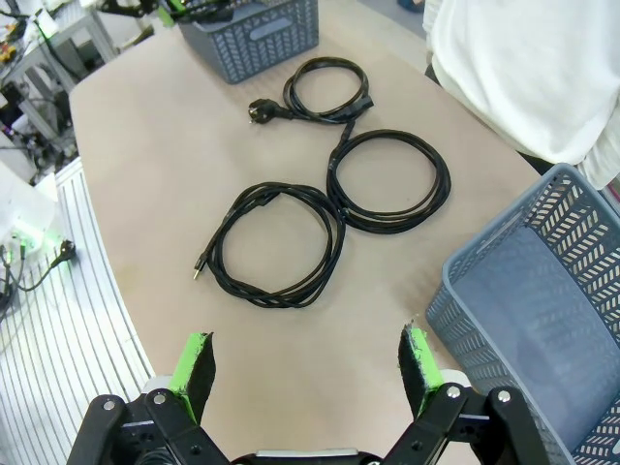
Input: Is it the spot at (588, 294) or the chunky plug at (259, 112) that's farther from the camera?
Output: the chunky plug at (259, 112)
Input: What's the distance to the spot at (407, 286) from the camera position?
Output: 40.1 cm
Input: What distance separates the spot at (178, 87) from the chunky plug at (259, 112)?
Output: 22.0 cm
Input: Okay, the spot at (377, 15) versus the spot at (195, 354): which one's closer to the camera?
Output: the spot at (195, 354)
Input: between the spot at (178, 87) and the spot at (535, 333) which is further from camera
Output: the spot at (178, 87)
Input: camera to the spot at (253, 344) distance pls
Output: 39.0 cm
